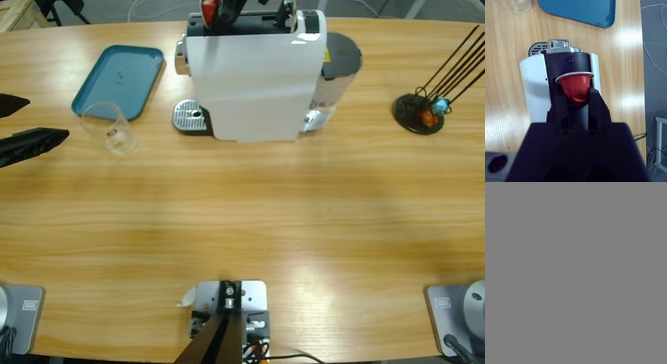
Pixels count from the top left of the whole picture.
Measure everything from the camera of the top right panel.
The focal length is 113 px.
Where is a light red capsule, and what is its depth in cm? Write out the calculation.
Location: (575, 86)
Edges: (555, 82), (589, 90)
Size in pixels = √((589 − 555)² + (90 − 82)²) = 35 px
Real size ≈ 3.4 cm
Depth = focal length × real size ÷ size in pixels = 113 × 3.4 ÷ 35 = 11.0 cm
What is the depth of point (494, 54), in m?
0.27
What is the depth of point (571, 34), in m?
0.33
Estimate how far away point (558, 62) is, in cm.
11.1
